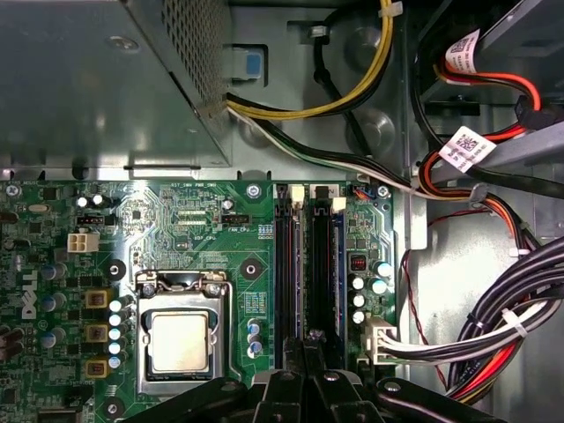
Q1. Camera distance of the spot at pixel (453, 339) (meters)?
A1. Approximately 0.212 m.

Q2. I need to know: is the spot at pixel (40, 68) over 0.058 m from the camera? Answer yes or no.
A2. Yes.

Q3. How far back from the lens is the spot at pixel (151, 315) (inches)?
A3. Approximately 7.4 in.

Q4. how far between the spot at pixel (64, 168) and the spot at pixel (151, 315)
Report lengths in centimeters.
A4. Approximately 10.0 cm.

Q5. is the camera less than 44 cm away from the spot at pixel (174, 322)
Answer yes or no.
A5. Yes.

